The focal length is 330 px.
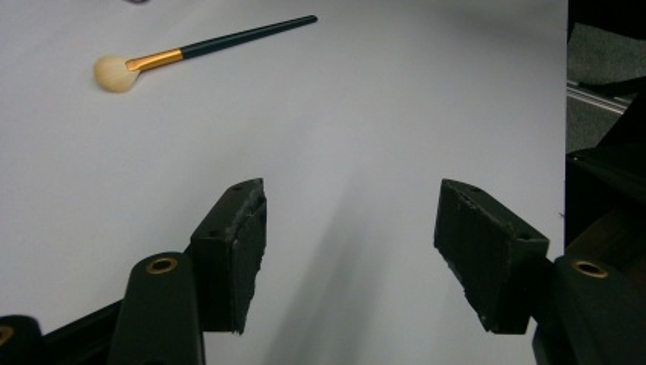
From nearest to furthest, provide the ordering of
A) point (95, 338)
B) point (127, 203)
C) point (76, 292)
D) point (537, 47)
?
point (95, 338) → point (76, 292) → point (127, 203) → point (537, 47)

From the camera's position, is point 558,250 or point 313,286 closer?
point 313,286

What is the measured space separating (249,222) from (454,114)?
0.190m

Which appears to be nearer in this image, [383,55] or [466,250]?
[466,250]

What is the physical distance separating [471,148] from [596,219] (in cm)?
19.2

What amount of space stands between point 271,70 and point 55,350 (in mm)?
206

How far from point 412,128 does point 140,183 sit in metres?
0.166

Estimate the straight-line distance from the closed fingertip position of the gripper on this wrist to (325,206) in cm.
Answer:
7.1

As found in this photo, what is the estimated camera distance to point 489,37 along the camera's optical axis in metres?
0.275

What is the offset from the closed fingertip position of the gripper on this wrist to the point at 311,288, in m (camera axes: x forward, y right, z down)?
(0.047, -0.016, 0.045)

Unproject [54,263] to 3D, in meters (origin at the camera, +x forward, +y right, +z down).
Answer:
(0.155, -0.127, 0.039)

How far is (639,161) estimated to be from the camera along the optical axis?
35.1 centimetres

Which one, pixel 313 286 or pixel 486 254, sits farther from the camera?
pixel 313 286

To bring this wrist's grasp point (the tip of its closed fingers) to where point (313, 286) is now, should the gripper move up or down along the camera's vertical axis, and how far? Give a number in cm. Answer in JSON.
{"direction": "down", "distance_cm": 4.4}

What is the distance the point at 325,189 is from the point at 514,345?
0.392ft

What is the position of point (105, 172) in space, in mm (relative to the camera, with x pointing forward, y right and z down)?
(182, -120, -5)

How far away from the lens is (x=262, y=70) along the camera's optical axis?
0.760 ft

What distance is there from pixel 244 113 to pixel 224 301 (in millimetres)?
159

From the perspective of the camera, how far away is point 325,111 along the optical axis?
0.713ft

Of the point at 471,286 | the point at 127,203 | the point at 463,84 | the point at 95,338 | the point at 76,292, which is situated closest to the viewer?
the point at 95,338

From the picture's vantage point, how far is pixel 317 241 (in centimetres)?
17.2

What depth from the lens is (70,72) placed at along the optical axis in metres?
0.217

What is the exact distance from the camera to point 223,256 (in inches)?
2.69

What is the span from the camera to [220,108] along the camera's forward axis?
0.693ft

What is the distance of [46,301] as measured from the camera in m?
0.147

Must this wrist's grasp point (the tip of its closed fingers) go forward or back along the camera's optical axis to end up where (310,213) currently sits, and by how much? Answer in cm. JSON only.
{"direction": "forward", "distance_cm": 6.7}

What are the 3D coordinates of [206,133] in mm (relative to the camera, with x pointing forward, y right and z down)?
(201, -70, -30)
